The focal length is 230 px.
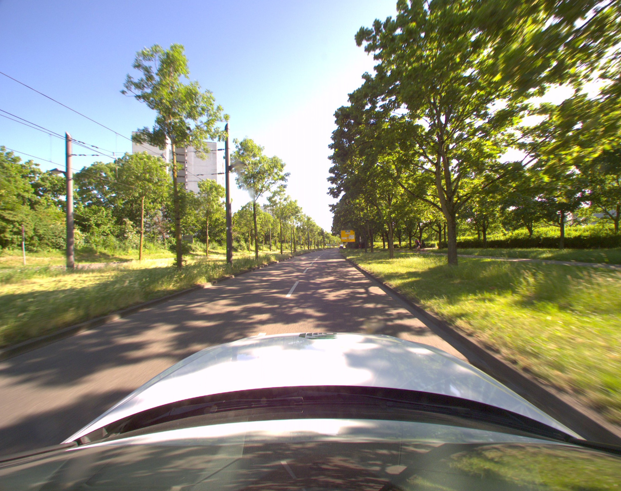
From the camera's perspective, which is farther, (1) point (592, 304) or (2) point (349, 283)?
(2) point (349, 283)

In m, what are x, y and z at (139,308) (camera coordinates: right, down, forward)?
(-4.21, 1.52, 5.58)

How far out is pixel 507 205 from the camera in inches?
875

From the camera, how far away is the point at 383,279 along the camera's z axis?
910 cm

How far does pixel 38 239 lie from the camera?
22228mm

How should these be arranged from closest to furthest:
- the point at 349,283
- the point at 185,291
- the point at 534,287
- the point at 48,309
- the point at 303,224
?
the point at 48,309 < the point at 534,287 < the point at 185,291 < the point at 349,283 < the point at 303,224

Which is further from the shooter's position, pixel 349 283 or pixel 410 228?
pixel 410 228

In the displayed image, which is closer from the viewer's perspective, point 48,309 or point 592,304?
point 48,309

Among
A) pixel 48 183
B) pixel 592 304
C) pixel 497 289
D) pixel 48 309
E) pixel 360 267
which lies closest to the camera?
pixel 48 309

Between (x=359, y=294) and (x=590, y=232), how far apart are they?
1343 inches

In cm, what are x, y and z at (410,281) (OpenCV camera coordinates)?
(327, 126, 798)

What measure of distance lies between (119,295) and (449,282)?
9.42 m

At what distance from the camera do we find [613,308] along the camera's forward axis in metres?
4.21

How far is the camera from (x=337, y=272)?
1302 centimetres

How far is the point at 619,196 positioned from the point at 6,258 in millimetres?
53506

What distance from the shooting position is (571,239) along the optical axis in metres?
26.0

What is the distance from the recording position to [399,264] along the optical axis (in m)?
14.7

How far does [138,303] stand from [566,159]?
10.9m

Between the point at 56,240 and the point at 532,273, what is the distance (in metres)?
36.8

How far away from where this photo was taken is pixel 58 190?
3110 centimetres

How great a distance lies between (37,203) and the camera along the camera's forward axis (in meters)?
28.1

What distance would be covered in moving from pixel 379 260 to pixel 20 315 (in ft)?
57.4

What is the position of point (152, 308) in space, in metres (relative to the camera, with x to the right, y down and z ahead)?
(-4.03, 1.59, 5.78)
